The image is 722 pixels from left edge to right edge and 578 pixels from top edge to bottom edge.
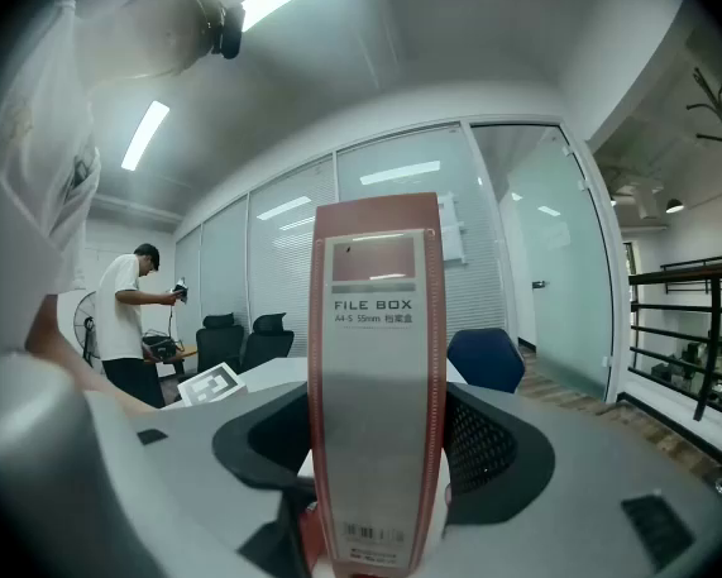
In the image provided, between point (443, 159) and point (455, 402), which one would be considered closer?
point (455, 402)

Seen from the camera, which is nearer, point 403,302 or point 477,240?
point 403,302

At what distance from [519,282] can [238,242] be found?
10.883ft

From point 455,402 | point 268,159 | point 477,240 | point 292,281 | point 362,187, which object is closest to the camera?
point 455,402

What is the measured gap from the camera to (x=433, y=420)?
68mm

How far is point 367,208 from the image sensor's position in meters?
0.087

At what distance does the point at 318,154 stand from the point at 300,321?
5.004ft

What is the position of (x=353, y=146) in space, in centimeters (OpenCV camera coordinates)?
(-8.3, -124.9, 144.8)

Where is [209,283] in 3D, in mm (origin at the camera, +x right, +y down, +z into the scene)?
(-1965, -67, 2139)

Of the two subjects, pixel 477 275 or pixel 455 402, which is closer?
pixel 455 402

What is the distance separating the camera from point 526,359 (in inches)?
73.74

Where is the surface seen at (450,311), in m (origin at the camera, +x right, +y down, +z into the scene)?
(0.592, 0.151, 1.177)

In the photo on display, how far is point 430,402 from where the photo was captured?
0.069 metres

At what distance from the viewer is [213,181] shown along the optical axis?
228.9 centimetres

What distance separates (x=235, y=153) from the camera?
207.9cm

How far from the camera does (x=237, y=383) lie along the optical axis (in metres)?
0.172

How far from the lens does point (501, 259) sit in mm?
1049

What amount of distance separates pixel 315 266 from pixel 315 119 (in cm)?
239.9

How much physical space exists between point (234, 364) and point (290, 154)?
2.067 metres

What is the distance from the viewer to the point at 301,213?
1.613 meters

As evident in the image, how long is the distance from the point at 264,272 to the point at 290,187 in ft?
2.799

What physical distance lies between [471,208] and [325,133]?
5.068ft

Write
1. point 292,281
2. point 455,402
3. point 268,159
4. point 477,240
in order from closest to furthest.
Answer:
point 455,402, point 477,240, point 292,281, point 268,159
